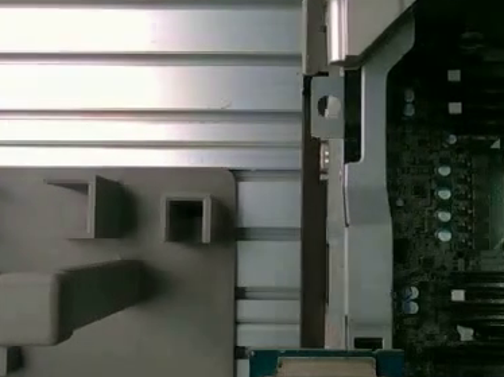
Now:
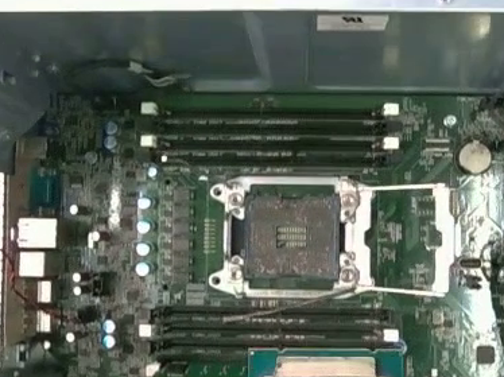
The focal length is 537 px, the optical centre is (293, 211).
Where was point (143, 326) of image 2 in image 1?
[455, 291]
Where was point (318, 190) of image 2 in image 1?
out of view
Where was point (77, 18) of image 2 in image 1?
out of view
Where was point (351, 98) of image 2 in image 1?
out of view
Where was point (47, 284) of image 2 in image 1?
hidden
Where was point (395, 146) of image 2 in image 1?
out of view
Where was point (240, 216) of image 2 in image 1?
out of view
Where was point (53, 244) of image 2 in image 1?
hidden
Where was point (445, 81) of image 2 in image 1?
out of view
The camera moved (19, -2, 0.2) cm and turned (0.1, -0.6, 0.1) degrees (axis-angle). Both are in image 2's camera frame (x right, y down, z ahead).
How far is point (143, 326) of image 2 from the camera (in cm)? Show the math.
In image 1: (455, 291)
Lens distortion: small
With the camera's turn undone = (455, 291) rotated by (-0.1, 0.6, -0.1) degrees = (461, 292)
Parallax in x = 461 − 143 = 318 px
Pixels from centre = 461 − 293 = 168 px
Depth = (focal length × move right − pixels from centre × move ahead) / parallax = (537 × 19 − 168 × 0.2) / 318 = (10203 − 33.6) / 318 = 10169.4 / 318 = 32.0 cm
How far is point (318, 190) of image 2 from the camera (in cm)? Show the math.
In image 1: out of view, so can't triangulate
Depth ≈ 33.6 cm
